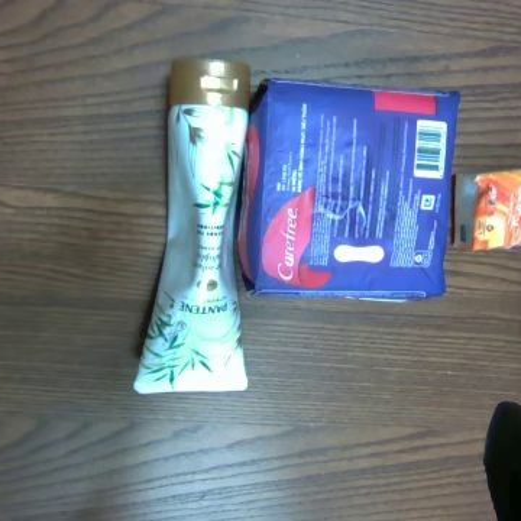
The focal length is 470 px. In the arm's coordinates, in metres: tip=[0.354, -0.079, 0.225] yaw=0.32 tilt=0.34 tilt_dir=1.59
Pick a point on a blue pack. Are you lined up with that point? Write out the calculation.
Blue pack: at (345, 196)
Where the gripper would land: (197, 277)
Offset right in the picture ≈ 0.083 m
Offset up in the picture ≈ 0.049 m
Picture right, in the arm's axes = (cos(yaw), sin(yaw)) = (cos(0.32), sin(0.32)) = (0.949, 0.315)
Picture up, in the arm's axes = (-sin(yaw), cos(yaw)) = (-0.315, 0.949)
Move = offset right × picture right + offset up × picture up = 0.083 × (0.949, 0.315) + 0.049 × (-0.315, 0.949) = (0.063, 0.073) m
Goal = tip + move = (0.354, -0.079) + (0.063, 0.073) = (0.417, -0.006) m
Distance to move = √(0.063² + 0.073²) = 0.096 m
Lined up (within 0.02 m)? 0.096 ≥ 0.02, so no
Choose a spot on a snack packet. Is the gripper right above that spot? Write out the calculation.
Snack packet: at (513, 212)
Where the gripper would land: (197, 277)
Offset right in the picture ≈ 0.208 m
Offset up in the picture ≈ 0.042 m
Picture right, in the arm's axes = (cos(yaw), sin(yaw)) = (cos(0.32), sin(0.32)) = (0.949, 0.315)
Picture up, in the arm's axes = (-sin(yaw), cos(yaw)) = (-0.315, 0.949)
Move = offset right × picture right + offset up × picture up = 0.208 × (0.949, 0.315) + 0.042 × (-0.315, 0.949) = (0.184, 0.105) m
Goal = tip + move = (0.354, -0.079) + (0.184, 0.105) = (0.538, 0.026) m
Distance to move = √(0.184² + 0.105²) = 0.212 m
Lined up (within 0.02 m)? 0.212 ≥ 0.02, so no
